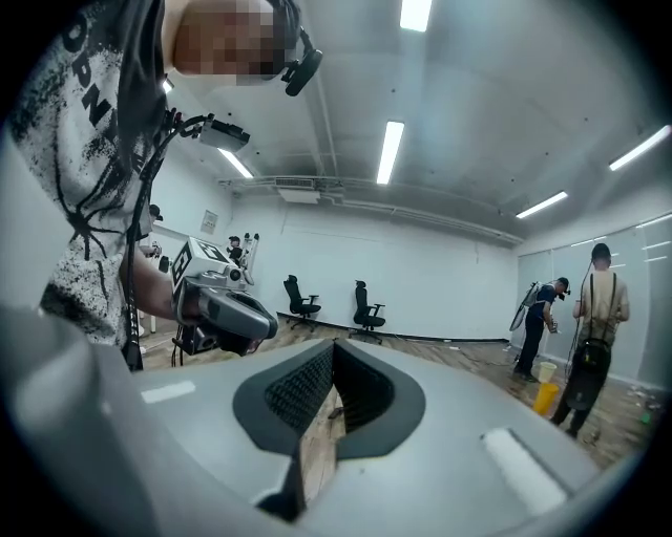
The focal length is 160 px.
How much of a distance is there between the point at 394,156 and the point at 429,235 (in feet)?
8.005

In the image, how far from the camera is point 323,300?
3706 mm

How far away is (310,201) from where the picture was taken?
150.53 inches

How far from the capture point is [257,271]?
4002 millimetres

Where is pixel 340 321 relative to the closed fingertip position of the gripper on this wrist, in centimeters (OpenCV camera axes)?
(8.8, 137.1, 349.3)

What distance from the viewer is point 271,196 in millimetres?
4279

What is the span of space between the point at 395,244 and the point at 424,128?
8.278 feet

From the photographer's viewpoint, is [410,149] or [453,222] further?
[453,222]

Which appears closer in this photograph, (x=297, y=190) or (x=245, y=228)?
(x=297, y=190)

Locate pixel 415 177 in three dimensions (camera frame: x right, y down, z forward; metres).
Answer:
(1.910, -2.056, 3.382)

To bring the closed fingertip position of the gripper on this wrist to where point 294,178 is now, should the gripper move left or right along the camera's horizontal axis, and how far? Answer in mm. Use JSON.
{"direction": "left", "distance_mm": 927}

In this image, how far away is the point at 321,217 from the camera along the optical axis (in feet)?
13.166

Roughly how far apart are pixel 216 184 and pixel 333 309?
4.626 metres

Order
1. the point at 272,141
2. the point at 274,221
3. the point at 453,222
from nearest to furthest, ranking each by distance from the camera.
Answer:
1. the point at 272,141
2. the point at 453,222
3. the point at 274,221

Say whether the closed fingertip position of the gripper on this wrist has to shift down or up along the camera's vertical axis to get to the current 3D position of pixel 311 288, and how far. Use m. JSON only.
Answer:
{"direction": "down", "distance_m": 0.617}

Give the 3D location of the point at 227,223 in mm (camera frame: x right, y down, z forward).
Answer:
(-3400, -1164, 4248)

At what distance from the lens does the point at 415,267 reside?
11.674 feet

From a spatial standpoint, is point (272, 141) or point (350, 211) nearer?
point (272, 141)

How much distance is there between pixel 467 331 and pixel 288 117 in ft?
19.876

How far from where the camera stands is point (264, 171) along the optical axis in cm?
352.6

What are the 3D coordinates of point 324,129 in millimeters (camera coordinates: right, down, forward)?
(-220, -2363, 2338)

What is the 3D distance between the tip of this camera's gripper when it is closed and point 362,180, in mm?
3200

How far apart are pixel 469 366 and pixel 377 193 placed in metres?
4.143

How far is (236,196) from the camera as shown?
4.375 m

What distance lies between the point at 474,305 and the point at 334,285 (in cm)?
366.4

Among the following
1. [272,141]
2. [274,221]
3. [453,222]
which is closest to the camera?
[272,141]

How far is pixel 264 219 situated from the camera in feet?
13.748
